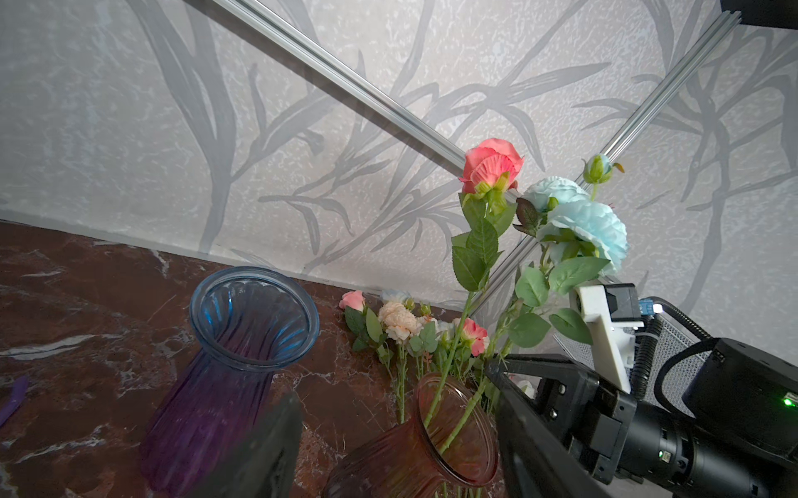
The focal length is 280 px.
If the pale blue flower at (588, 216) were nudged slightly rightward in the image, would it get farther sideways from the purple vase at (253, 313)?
Yes
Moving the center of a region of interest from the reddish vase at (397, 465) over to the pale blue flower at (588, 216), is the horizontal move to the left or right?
Right
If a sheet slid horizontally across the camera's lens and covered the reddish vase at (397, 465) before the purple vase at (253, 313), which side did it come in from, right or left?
Right
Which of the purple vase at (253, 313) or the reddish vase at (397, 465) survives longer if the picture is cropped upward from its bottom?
The purple vase
